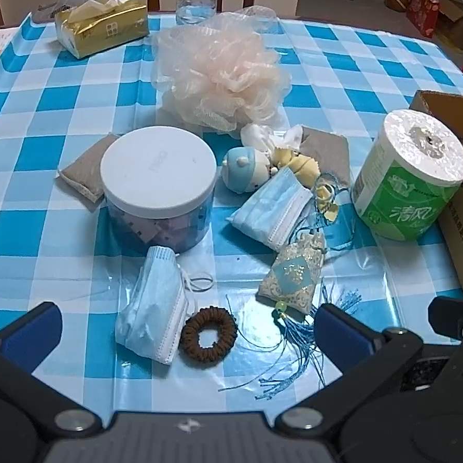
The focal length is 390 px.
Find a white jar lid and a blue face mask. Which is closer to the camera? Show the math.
White jar lid: at (156, 171), depth ≈ 31.7 cm
Blue face mask: at (148, 325), depth ≈ 27.6 cm
Compare the depths: 27.6 < 31.7
Answer: blue face mask
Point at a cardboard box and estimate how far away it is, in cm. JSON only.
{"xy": [462, 24], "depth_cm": 225.6}
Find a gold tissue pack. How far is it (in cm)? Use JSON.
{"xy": [90, 28], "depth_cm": 53.2}
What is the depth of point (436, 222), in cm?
37.9
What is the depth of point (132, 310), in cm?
27.9
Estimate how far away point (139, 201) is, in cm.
29.7
